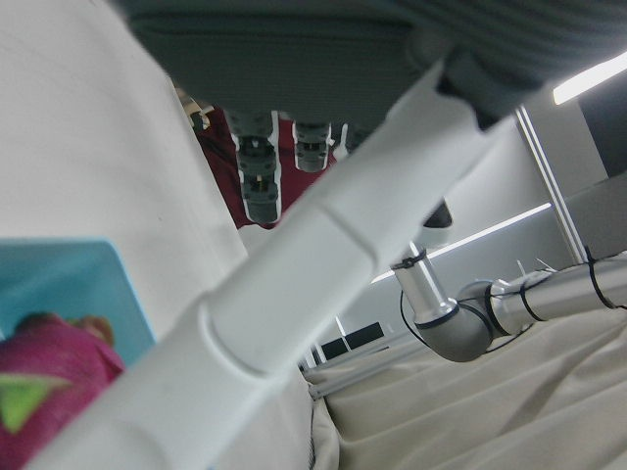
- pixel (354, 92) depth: 0.089 m
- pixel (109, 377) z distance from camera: 0.235 m
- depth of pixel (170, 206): 0.754 m
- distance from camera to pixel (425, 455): 0.876 m
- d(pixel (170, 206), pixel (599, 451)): 0.779 m
